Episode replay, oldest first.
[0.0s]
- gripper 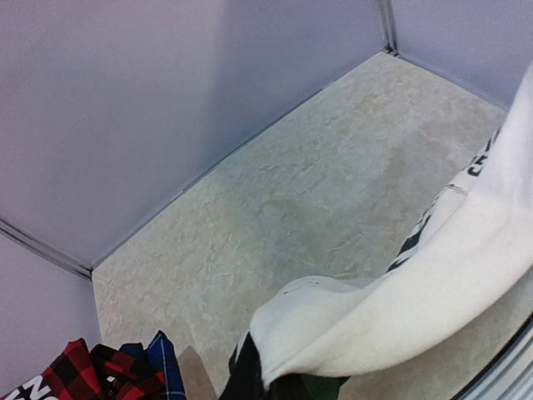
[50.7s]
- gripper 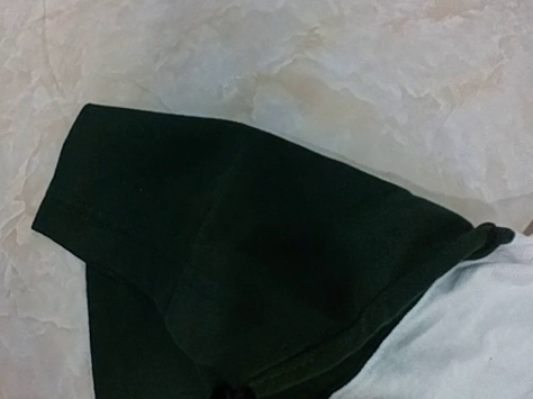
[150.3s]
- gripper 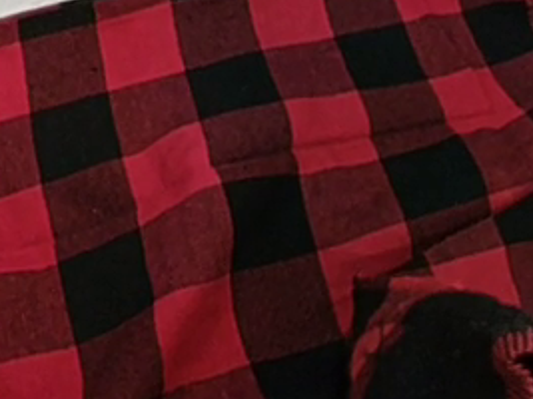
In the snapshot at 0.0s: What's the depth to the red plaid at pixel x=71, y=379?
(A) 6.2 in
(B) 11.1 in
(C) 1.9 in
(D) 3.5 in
B
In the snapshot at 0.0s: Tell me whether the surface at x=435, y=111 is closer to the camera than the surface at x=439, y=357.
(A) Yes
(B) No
B
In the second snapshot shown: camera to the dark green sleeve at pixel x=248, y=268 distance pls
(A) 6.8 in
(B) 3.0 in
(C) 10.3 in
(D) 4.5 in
A
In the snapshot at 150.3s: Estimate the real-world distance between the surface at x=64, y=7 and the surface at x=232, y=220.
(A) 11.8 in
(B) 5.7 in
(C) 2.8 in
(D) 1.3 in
B
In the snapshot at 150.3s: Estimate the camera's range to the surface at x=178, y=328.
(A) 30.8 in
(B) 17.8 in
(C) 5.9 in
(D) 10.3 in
D
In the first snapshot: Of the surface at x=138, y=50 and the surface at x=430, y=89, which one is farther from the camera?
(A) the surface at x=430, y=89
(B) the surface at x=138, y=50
A
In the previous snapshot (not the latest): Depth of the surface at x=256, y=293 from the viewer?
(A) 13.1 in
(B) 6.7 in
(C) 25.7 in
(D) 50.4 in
B
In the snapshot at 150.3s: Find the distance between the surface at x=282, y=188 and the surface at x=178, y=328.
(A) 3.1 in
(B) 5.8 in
A
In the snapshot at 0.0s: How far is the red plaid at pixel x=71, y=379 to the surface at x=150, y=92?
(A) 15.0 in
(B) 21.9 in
B
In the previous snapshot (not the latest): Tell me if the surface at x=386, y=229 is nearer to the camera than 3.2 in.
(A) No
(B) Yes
A
